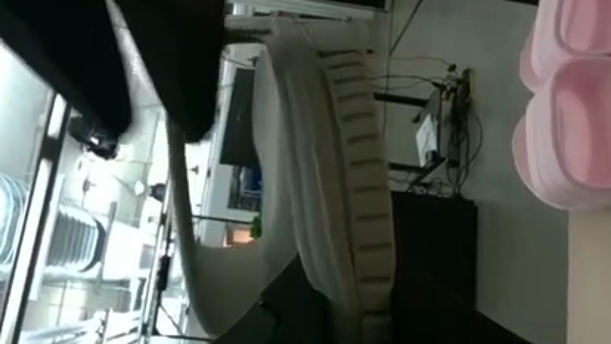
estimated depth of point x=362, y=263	7.7 centimeters
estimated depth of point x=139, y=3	8.5 centimeters
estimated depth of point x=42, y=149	253.7 centimeters
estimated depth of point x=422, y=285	8.0 centimeters
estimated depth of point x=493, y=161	261.2 centimeters
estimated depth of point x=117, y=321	447.1 centimeters
